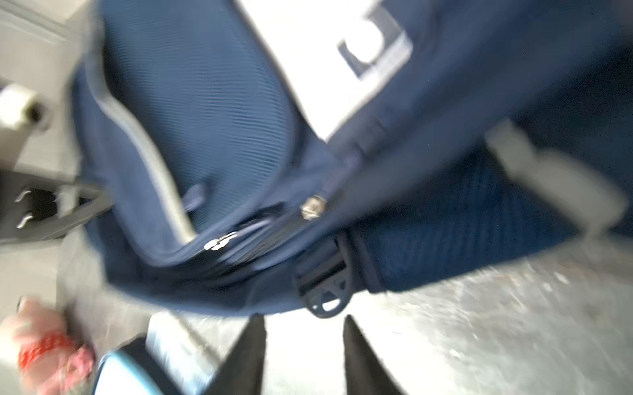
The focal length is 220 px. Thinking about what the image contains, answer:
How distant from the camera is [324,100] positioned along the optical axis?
111 millimetres

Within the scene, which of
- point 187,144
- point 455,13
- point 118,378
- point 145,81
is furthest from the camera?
point 118,378

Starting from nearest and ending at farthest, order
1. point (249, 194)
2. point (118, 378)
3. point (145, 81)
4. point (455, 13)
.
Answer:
point (455, 13)
point (249, 194)
point (145, 81)
point (118, 378)

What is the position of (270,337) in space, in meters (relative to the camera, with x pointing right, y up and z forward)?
(-0.031, -0.119, 0.200)

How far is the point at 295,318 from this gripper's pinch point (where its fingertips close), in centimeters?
10.3

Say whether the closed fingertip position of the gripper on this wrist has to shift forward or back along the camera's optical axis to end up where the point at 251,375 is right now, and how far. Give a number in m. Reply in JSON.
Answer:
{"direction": "back", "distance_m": 0.025}

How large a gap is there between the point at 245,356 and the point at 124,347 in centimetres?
31.6

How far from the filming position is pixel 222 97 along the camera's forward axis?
0.442ft

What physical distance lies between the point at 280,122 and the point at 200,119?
0.065 meters

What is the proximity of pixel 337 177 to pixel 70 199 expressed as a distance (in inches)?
10.07

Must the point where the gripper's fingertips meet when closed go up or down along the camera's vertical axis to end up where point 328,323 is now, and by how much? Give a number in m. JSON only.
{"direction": "down", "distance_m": 0.042}

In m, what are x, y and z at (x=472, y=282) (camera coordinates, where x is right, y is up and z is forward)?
(0.097, -0.046, 0.128)

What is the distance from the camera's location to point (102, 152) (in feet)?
0.662

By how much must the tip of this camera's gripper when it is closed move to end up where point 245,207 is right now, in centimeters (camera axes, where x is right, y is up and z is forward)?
(-3.4, 4.4, 3.6)

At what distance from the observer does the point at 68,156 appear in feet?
1.513

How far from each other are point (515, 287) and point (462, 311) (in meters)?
0.030

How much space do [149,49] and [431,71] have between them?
0.644 ft

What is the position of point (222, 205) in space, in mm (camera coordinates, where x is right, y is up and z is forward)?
(-51, -5, 138)

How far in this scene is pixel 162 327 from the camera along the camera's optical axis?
0.266 m

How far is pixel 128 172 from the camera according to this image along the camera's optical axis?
18.1 cm

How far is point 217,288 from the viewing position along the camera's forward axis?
0.560 feet

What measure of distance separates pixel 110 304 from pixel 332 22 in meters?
0.479

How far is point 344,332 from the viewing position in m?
0.085

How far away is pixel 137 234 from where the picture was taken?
0.182m

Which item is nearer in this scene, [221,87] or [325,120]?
[325,120]

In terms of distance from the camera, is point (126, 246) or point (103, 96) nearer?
point (103, 96)

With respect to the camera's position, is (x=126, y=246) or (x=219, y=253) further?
(x=126, y=246)
